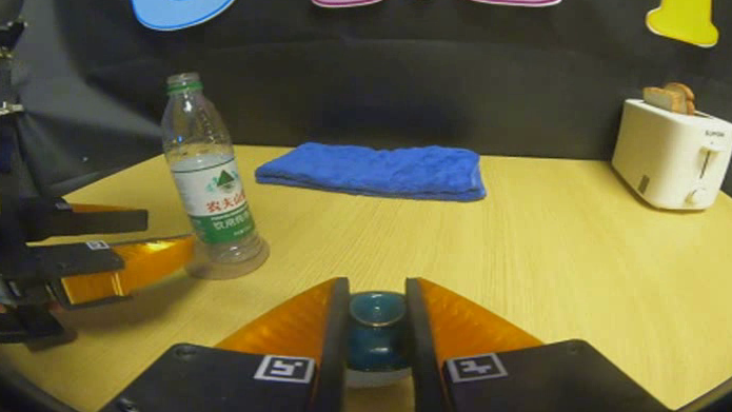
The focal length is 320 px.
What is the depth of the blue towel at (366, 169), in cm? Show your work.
Real size ≈ 32.1 cm
Opposite edges: (263, 164), (480, 175)
Size in pixels = √((480 − 263)² + (175 − 164)²) = 217 px
Distance = focal length × real size / size in pixels = 320 × 32.1 / 217 = 47.3 cm
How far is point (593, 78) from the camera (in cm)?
39.1
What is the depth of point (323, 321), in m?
0.102
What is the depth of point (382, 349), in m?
0.105
